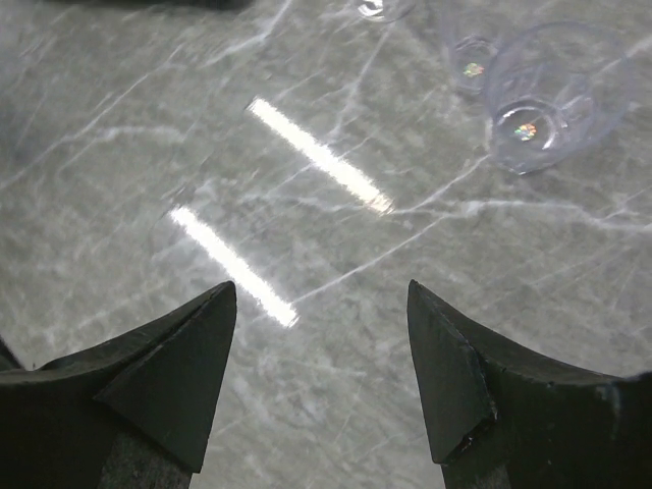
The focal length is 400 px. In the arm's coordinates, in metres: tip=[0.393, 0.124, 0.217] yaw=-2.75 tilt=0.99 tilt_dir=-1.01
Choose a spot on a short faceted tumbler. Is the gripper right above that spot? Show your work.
Short faceted tumbler: pixel (560, 84)
Where the gripper would land: (388, 286)
Offset right in the picture ≈ 0.144 m
Offset up in the picture ≈ 0.166 m
Picture right, in the arm's axes = (cos(yaw), sin(yaw)) = (cos(-2.75), sin(-2.75)) = (-0.924, -0.382)
Picture up, in the arm's axes = (-sin(yaw), cos(yaw)) = (0.382, -0.924)
Move = offset right × picture right + offset up × picture up = 0.144 × (-0.924, -0.382) + 0.166 × (0.382, -0.924) = (-0.070, -0.208) m
Target = tip + move = (0.393, 0.124) + (-0.070, -0.208) = (0.323, -0.084) m
Distance to move = √((-0.070)² + (-0.208)²) = 0.219 m
Lined up (within 0.02 m)? 0.219 ≥ 0.02, so no
